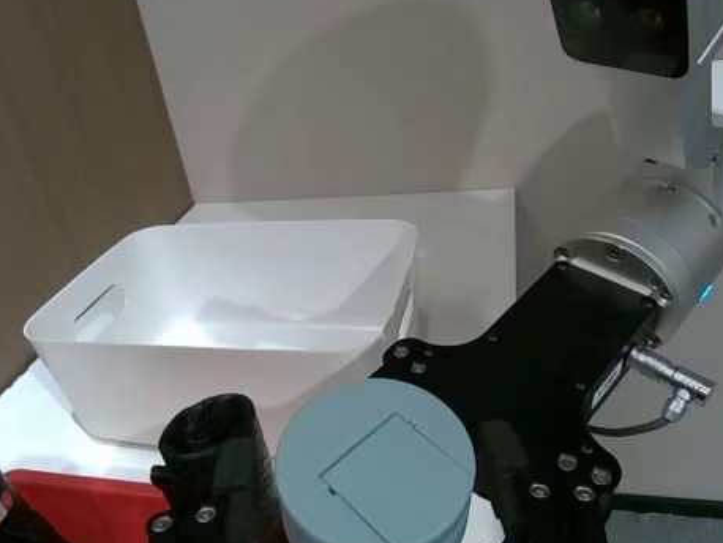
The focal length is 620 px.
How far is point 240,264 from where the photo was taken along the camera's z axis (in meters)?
0.62

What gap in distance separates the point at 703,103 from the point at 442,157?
64.7 cm

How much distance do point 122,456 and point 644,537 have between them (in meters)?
0.97

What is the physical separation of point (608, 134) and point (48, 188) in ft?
2.21

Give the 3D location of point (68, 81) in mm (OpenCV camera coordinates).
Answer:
(-338, -219, 696)

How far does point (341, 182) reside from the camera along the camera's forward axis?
89.6cm

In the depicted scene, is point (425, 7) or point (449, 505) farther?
point (425, 7)

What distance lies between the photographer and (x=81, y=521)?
404 millimetres

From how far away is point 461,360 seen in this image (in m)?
0.23

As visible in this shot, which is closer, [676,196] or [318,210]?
[676,196]

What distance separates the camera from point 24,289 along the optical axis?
63.7 centimetres

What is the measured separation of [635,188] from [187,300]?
0.49m

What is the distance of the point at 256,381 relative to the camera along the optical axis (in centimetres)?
43.7

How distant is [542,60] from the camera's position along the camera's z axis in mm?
756

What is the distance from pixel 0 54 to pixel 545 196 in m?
0.67

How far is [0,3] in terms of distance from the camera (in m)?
0.60

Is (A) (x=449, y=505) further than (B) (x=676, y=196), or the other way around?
(B) (x=676, y=196)

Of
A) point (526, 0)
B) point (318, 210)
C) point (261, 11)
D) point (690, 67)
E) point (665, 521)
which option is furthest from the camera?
point (665, 521)

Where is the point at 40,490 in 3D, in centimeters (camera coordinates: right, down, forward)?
(-20.8, 14.1, 39.8)

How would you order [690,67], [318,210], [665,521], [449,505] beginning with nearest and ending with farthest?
1. [449,505]
2. [690,67]
3. [318,210]
4. [665,521]

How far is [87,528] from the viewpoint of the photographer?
0.41m

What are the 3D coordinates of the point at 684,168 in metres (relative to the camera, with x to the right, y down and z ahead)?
(0.119, -0.038, 0.231)

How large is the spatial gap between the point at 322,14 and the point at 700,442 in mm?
891
